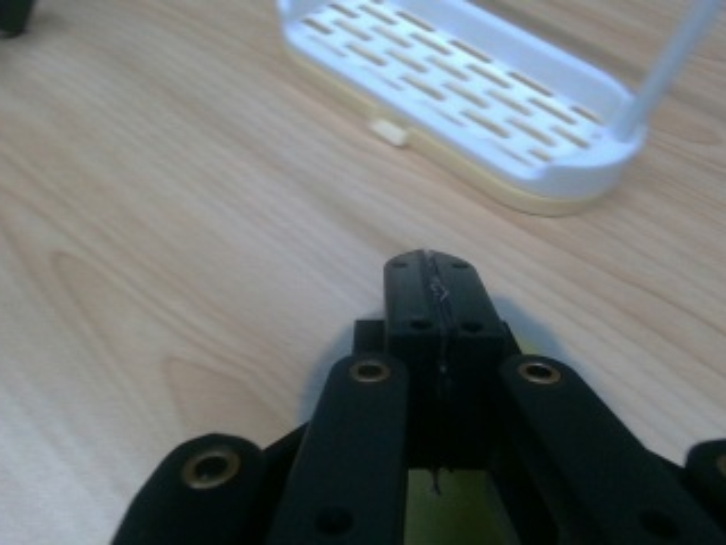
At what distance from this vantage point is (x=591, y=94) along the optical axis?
0.654 feet

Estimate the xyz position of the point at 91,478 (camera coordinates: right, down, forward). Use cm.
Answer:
(-7.2, 5.5, 13.3)

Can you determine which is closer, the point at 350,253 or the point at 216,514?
the point at 216,514

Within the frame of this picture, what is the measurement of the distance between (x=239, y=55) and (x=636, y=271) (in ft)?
0.634

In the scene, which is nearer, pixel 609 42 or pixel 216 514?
pixel 216 514

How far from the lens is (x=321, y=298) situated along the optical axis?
0.540ft

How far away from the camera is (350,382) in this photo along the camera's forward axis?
0.240ft

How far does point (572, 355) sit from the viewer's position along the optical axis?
0.518 ft

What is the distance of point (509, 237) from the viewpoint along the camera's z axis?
0.182m

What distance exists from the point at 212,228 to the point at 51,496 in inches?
3.64

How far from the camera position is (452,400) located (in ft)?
0.273

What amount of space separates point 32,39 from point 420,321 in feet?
0.799

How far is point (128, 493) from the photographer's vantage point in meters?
0.131

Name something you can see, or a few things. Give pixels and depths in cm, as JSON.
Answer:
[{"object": "rack", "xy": [463, 94], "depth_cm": 20.8}]

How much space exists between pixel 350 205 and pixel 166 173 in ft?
0.235

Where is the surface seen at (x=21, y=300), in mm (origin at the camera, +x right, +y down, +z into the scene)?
(-109, 9, 160)

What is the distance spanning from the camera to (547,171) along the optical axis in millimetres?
172

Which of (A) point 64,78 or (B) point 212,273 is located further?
(A) point 64,78
